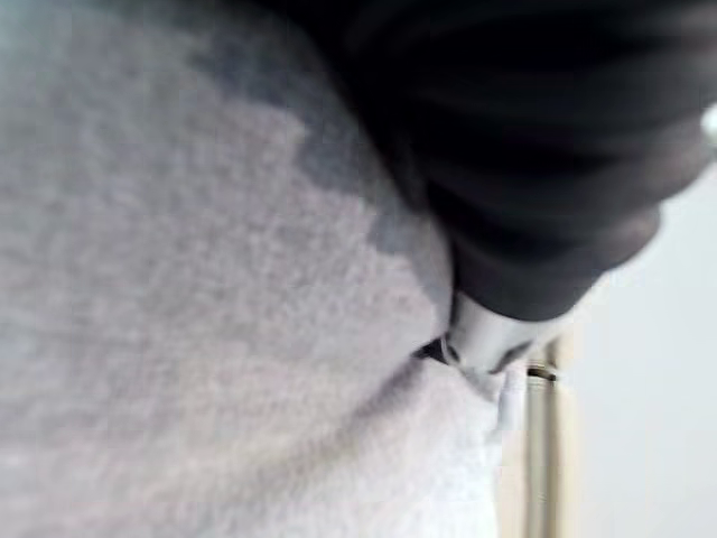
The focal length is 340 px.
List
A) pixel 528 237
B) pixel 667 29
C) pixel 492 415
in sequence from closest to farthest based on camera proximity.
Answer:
1. pixel 667 29
2. pixel 528 237
3. pixel 492 415

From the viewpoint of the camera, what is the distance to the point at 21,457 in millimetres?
43

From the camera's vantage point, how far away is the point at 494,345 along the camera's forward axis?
0.261 feet

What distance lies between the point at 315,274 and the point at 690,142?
5.9 cm

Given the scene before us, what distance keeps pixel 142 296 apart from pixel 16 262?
0.01 metres

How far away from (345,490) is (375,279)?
0.05 metres

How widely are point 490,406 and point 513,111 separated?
9.5cm

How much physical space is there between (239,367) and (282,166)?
0.04 meters

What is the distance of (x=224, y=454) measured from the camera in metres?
0.06

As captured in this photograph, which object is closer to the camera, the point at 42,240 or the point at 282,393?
the point at 42,240

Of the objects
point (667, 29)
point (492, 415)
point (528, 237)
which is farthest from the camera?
point (492, 415)

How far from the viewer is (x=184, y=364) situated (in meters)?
0.05

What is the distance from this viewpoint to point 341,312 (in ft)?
0.22

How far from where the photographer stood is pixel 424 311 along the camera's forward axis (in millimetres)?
76

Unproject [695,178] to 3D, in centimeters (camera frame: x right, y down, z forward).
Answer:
(4.9, -1.5, 5.1)

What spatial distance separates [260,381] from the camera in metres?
0.06

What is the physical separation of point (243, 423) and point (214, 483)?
11 mm

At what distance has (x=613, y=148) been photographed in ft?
0.15

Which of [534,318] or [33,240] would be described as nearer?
[33,240]

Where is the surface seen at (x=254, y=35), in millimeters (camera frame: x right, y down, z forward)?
(-16, -34, 48)

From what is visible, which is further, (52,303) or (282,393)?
(282,393)

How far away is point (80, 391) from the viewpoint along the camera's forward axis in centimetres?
4.6

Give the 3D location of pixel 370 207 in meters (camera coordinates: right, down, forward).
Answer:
(0.000, -0.013, 0.063)
